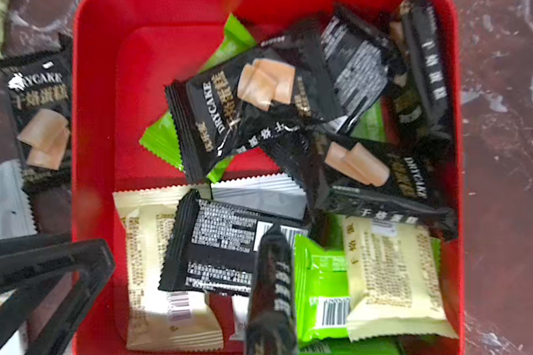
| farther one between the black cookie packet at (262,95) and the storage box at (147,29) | The storage box. |
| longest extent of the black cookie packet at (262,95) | 9 cm. |
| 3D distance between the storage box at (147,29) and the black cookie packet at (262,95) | 9 cm. |
